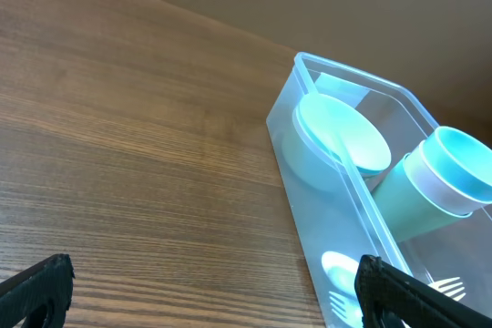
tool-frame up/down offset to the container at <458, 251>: down: 14 cm
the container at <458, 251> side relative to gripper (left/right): right
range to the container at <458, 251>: 30 cm
